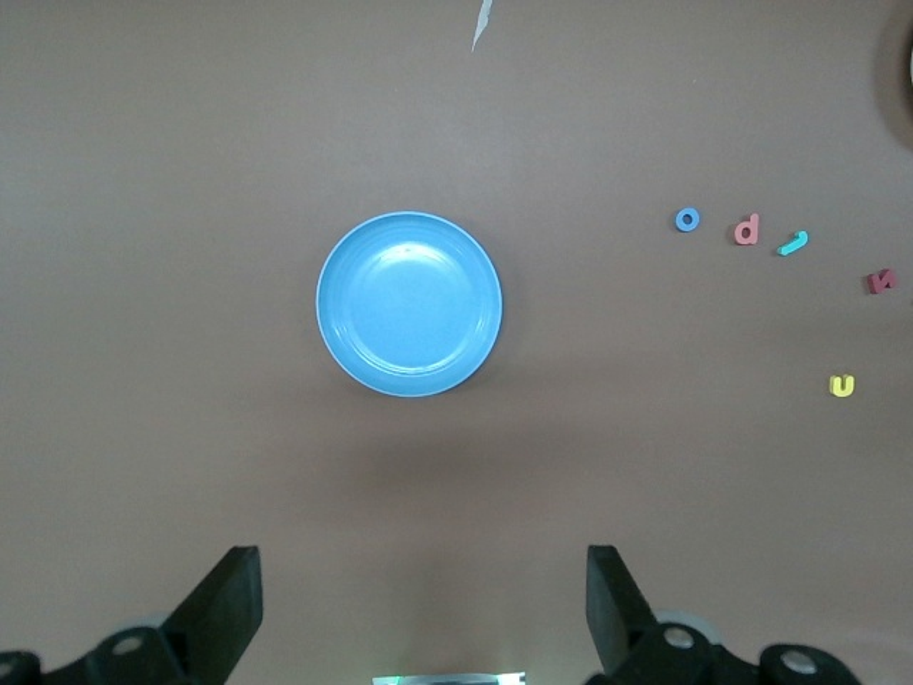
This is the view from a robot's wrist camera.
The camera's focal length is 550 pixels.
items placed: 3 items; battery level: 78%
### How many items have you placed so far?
I have placed 3 items so far.

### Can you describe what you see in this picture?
I see a round plate and several small, colourful letter-shaped pieces on a plain grey-brown surface, with my two dark gripper fingers at the bottom.

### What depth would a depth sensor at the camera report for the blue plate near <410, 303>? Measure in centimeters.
About 60.1 cm.

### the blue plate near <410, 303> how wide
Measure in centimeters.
About 19.8 cm.

